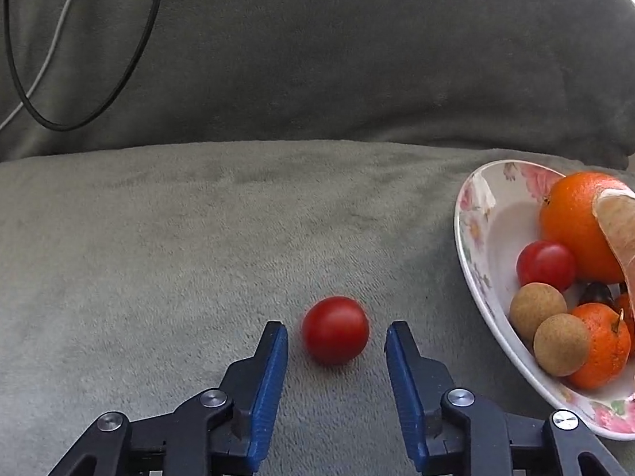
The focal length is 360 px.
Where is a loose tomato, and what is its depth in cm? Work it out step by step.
Location: (336, 329)
Edge pixels: (306, 351), (364, 309)
Size in the image = √((364 - 306)² + (351 - 309)²) = 72 px
Physical size ≈ 2.6 cm
Distance = focal length · physical size / size in the image = 360 · 2.6 / 72 = 13.0 cm
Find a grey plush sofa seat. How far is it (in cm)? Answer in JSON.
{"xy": [114, 261], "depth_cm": 13.7}
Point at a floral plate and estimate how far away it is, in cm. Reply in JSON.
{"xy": [482, 226], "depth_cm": 16.9}
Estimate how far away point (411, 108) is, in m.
0.251
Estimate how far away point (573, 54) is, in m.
0.231
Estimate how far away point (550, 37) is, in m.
0.216
